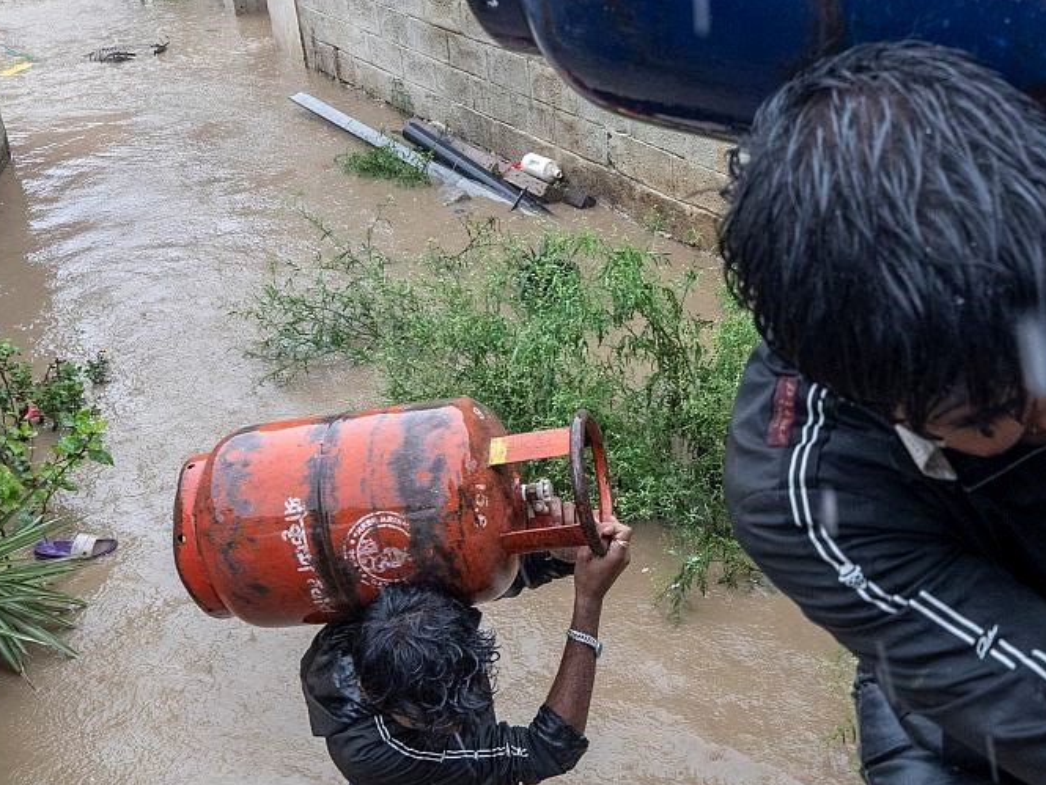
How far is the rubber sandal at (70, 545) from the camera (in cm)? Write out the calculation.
Edge pixels: (33, 546), (119, 545)
True size ≈ 30.0 cm
Apparent size = √((119 - 33)² + (546 - 545)²) = 86 px
Focal length ≈ 1260 px
Distance from the camera = focal length × true size / apparent size = 1260 × 30.0 / 86 = 439.5 cm
